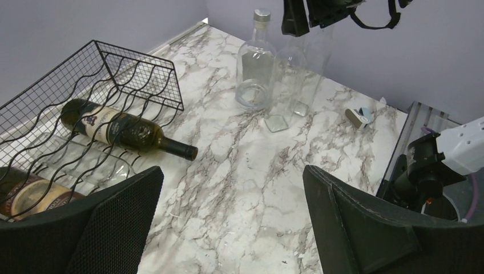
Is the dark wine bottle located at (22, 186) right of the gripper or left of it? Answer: left
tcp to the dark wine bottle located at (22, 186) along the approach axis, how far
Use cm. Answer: 11.8
